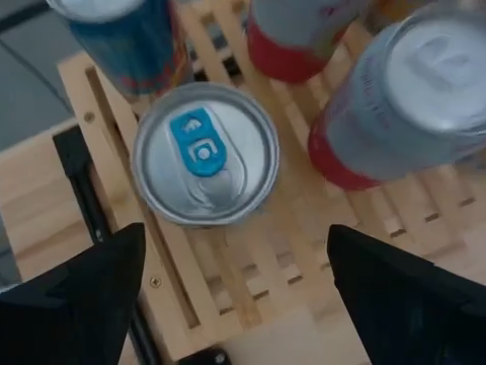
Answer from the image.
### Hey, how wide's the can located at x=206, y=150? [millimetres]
53 mm

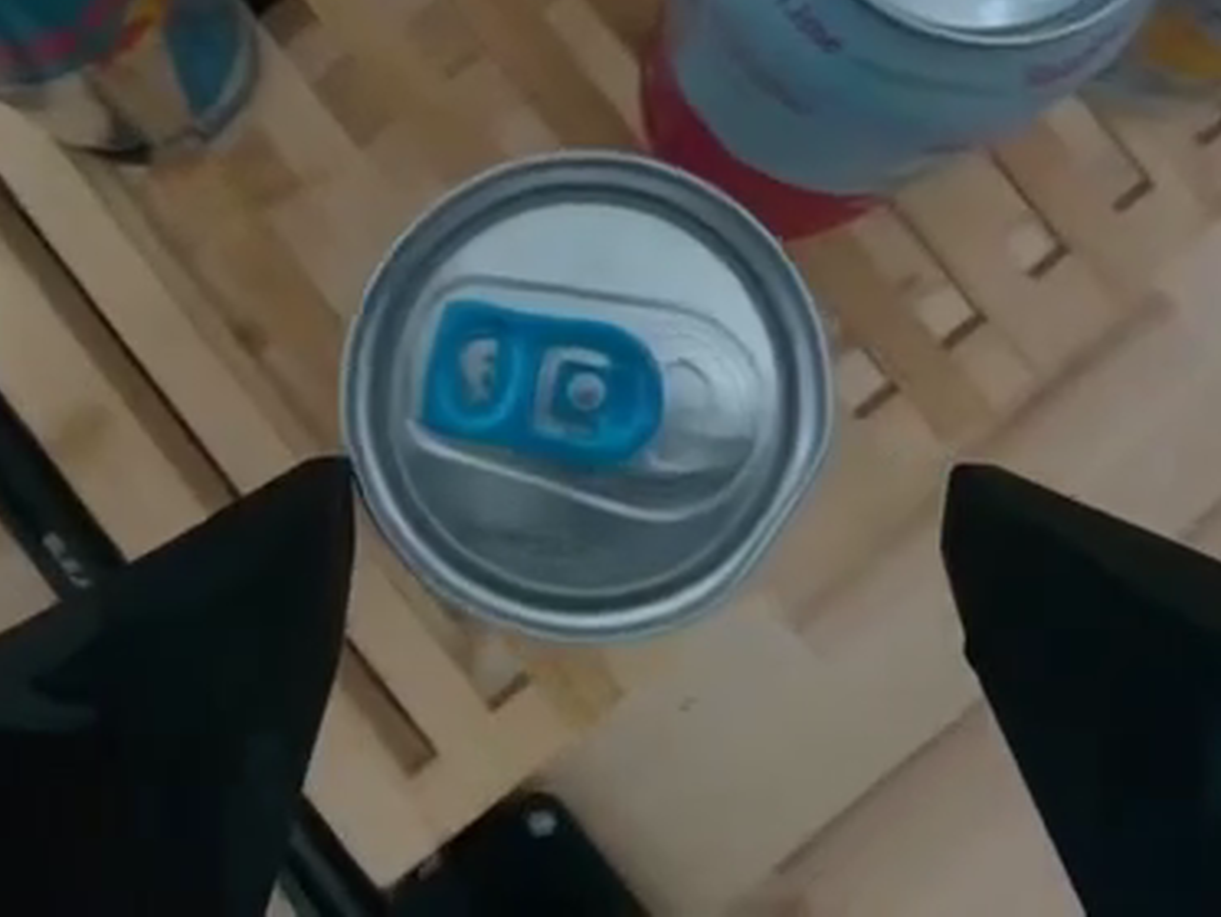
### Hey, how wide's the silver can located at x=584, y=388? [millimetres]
51 mm

